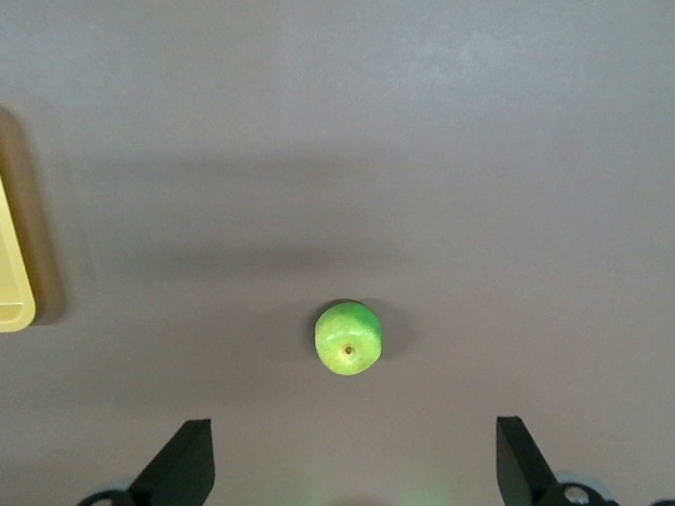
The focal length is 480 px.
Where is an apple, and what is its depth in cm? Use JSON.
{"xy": [349, 327], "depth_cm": 53.7}
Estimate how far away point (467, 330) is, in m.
0.608
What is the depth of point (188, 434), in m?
0.137
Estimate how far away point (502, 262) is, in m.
0.581
